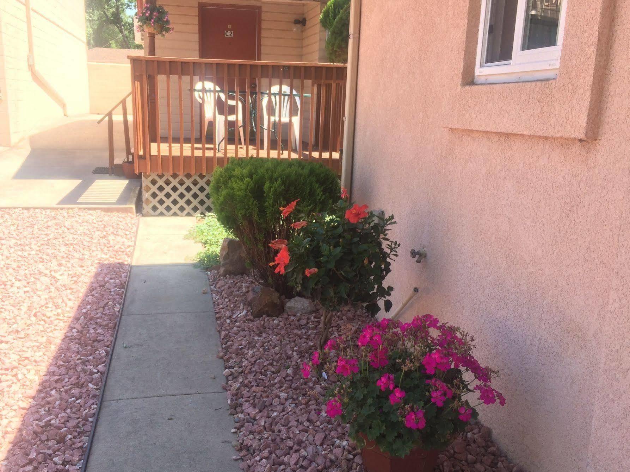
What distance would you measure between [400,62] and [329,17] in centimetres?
543

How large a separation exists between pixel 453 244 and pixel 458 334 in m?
0.50

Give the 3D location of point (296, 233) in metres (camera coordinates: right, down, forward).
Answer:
(-0.15, -0.02, 4.72)

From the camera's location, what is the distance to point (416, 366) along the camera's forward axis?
8.00 ft

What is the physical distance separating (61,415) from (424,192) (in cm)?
248

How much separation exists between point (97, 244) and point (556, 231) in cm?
528

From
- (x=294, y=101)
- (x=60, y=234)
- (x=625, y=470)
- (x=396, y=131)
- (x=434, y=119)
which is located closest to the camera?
(x=625, y=470)

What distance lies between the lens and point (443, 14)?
343 cm

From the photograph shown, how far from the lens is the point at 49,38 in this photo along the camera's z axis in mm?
16589

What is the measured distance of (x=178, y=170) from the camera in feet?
25.9

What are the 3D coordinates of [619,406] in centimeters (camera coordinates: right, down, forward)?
(105, 59, 206)

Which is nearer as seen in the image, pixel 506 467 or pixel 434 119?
pixel 506 467

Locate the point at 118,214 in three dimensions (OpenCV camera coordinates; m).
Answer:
(-2.56, -0.28, 7.76)

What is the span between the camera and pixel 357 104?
17.5ft

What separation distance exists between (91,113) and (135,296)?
59.4 ft

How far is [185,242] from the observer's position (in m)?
6.85

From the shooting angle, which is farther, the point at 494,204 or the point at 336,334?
the point at 336,334

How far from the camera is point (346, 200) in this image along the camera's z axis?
398 centimetres

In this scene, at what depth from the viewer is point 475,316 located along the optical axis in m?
3.08

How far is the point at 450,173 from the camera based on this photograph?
11.0 feet

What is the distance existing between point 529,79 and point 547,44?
0.16 meters

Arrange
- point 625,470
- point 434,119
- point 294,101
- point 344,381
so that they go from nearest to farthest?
point 625,470 → point 344,381 → point 434,119 → point 294,101

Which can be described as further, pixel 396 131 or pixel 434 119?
pixel 396 131
